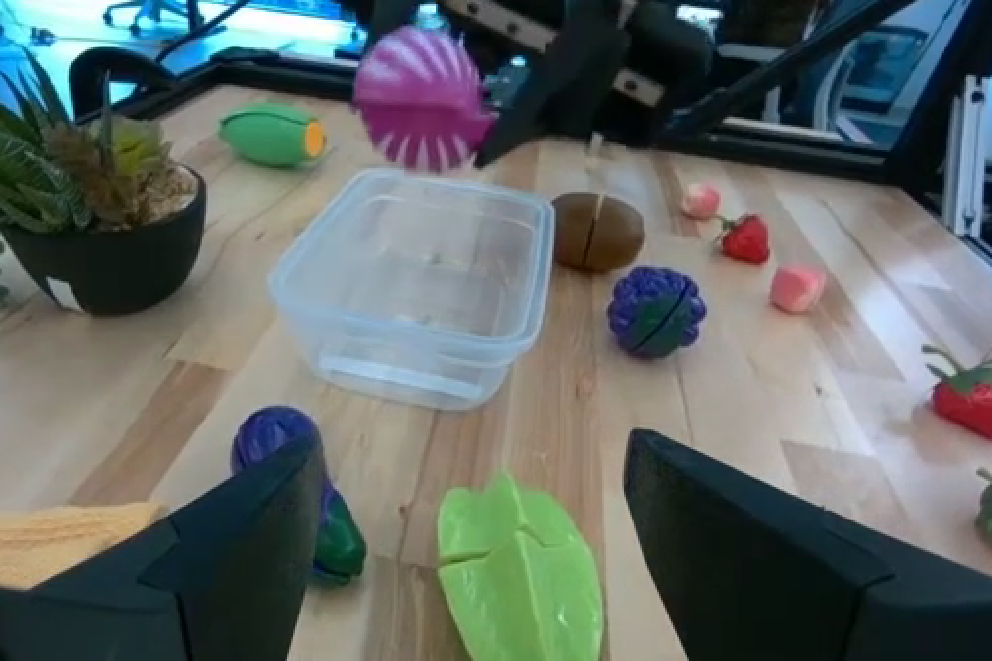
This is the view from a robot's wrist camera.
### Does `assert z(the light green toy vegetable at column 519, row 582) <= z(the brown round fruit at column 598, row 238)` pass, with z the distance along the camera's optical axis?
Yes.

### If the camera image were accidentally flipped horizontally twice, which side of the gripper would the brown round fruit at column 598, row 238 be on, right or left?
Right.

